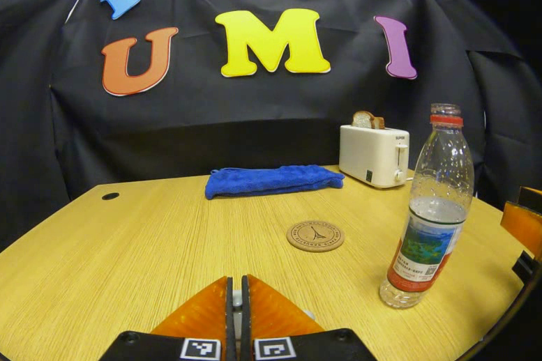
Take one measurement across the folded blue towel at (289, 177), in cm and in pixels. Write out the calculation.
Physical span ≈ 33.4 cm
Edges: (206, 184), (342, 174)
Span in pixels = √((342 − 206)² + (184 − 174)²) = 136 px
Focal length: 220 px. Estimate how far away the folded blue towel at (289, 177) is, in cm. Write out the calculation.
Distance = focal length × physical span / span in pixels = 220 × 33.4 / 136 = 54.0 cm
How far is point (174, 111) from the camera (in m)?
0.62
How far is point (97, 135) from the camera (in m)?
0.65
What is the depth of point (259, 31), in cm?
53.2
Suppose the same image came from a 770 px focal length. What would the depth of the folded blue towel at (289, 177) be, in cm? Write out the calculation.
Distance = focal length × physical span / span in pixels = 770 × 33.4 / 136 = 189.1 cm
